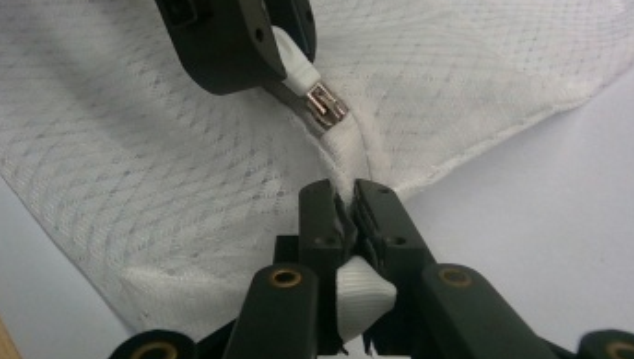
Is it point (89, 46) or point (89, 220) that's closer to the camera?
point (89, 220)
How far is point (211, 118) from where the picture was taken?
5.4 inches
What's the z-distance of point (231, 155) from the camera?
5.2 inches
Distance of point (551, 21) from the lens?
8.2 inches
